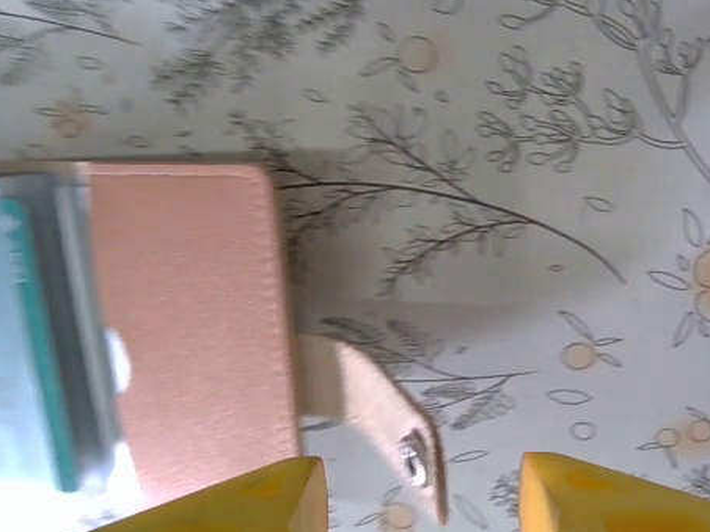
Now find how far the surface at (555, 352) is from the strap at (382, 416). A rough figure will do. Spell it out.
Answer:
Five centimetres.
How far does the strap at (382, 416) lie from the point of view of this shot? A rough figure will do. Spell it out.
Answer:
Sixteen centimetres.
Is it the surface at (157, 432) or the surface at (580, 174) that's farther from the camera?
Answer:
The surface at (157, 432).
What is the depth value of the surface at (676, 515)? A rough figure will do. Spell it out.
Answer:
Seven centimetres.
